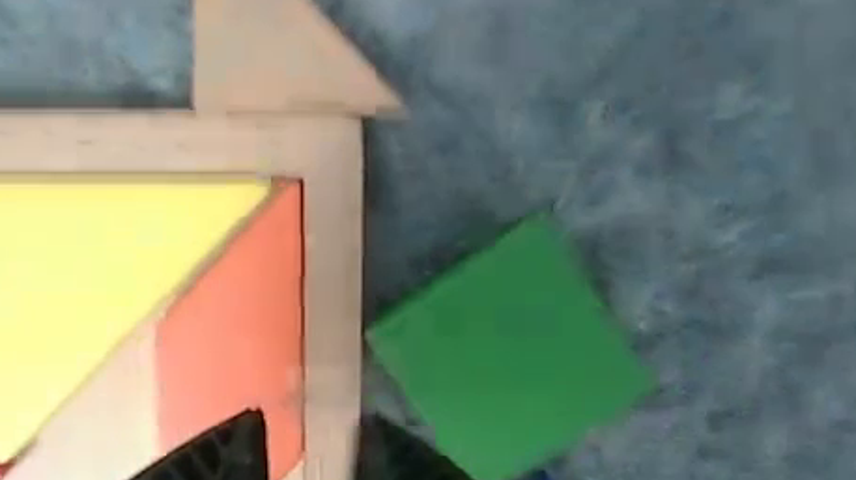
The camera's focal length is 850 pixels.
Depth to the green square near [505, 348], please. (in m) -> It's 0.143 m away.
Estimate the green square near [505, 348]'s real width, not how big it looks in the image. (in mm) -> I'd say 37 mm.
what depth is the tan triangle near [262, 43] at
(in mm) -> Somewhere near 142 mm.
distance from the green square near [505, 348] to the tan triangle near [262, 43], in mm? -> Roughly 65 mm.
